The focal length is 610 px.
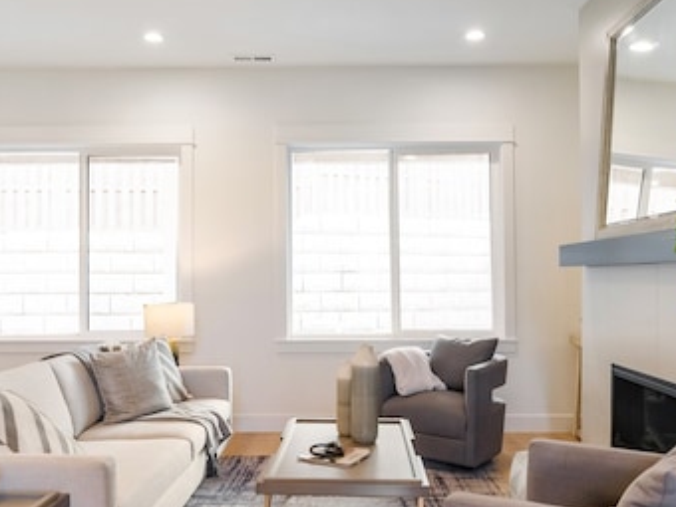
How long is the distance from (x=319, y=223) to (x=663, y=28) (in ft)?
9.21

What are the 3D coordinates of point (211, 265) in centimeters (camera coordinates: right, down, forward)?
(-98, 10, 477)

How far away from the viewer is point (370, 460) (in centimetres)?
255

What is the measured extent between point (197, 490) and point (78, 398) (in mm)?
828

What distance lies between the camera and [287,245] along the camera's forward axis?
15.8ft

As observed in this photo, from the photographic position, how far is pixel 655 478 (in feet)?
4.21

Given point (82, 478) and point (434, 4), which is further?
point (434, 4)

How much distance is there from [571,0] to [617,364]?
2.17 m

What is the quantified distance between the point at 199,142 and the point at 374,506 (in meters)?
3.03

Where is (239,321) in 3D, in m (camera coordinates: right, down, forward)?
(-0.76, 0.53, 4.76)

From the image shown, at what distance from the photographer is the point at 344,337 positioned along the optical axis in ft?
15.6

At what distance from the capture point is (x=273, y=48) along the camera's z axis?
4.42 metres

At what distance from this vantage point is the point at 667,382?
8.67 feet

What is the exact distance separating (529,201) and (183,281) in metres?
2.75

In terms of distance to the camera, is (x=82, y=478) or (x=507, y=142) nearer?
(x=82, y=478)

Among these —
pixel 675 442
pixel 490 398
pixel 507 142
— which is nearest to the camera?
pixel 675 442

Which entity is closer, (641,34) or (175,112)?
(641,34)

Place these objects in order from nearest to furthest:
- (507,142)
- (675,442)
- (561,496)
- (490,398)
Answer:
(561,496)
(675,442)
(490,398)
(507,142)

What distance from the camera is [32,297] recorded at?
4.94 metres

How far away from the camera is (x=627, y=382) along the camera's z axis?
303cm

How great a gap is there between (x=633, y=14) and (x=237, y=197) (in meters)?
2.95

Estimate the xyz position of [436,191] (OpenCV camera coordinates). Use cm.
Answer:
(79, -49, 489)

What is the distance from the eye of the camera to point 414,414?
12.3 ft
